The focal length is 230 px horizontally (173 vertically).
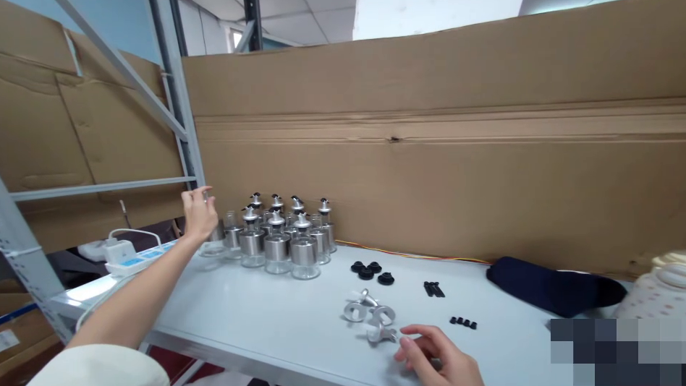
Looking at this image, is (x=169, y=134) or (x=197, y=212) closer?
(x=197, y=212)

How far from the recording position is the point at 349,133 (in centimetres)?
54.6

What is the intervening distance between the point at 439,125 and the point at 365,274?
1.411ft

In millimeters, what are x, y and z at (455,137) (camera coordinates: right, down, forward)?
(228, -147, 502)

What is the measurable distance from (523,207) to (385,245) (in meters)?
0.309

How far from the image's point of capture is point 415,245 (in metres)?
0.565

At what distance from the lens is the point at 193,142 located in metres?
0.622

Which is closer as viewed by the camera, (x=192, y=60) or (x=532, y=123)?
(x=532, y=123)

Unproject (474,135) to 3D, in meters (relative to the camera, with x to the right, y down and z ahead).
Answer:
(0.262, -0.148, 0.496)

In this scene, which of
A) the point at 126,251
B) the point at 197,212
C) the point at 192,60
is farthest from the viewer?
the point at 192,60

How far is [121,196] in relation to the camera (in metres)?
0.498

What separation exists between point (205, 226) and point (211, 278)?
163mm

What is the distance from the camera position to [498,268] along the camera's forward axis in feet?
1.532

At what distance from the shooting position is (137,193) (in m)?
0.532

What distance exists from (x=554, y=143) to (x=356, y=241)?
480mm

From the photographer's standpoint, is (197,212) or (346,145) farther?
(346,145)

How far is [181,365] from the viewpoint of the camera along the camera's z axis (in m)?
0.761

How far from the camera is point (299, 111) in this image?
0.553m

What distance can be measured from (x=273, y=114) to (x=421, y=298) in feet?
2.002

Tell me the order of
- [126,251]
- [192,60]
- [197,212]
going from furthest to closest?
1. [192,60]
2. [126,251]
3. [197,212]

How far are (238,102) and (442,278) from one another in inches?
27.67

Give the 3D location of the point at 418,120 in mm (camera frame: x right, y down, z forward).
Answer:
(156, -194, 513)

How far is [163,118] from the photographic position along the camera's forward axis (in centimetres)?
56.2
